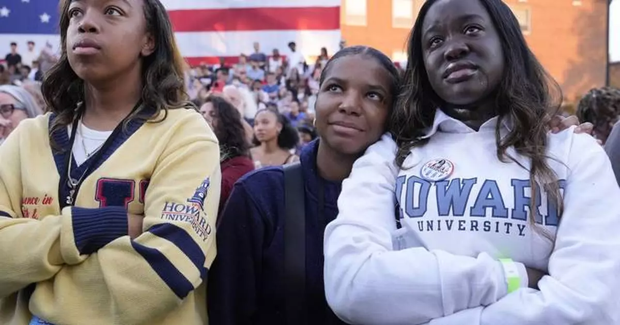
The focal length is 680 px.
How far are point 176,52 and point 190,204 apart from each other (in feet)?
2.13

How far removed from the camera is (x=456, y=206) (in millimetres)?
1818

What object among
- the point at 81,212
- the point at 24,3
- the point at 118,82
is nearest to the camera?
the point at 81,212

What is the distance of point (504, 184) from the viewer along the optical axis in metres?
1.81

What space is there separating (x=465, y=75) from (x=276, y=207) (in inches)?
28.1

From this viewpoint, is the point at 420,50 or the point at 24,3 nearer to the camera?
the point at 420,50

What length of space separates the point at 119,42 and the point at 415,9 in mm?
6790

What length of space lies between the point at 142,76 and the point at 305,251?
798 millimetres

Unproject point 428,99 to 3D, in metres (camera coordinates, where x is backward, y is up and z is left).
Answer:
(-2.16, 0.20, -0.38)

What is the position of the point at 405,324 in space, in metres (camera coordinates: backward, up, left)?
(-1.71, -0.41, -0.24)

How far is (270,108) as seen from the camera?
22.7 ft

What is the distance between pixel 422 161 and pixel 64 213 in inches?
39.9

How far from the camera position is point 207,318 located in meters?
2.07

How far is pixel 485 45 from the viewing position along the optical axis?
197 centimetres

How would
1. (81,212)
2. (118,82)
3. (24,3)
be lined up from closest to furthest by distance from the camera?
(81,212)
(118,82)
(24,3)

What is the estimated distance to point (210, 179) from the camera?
204cm

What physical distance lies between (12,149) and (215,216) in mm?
676

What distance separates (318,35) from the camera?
273 inches

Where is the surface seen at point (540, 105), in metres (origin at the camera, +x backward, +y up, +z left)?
(-2.01, 0.17, -0.68)

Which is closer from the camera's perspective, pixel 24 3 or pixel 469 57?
pixel 469 57

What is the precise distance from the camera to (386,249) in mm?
1821

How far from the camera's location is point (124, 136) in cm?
206
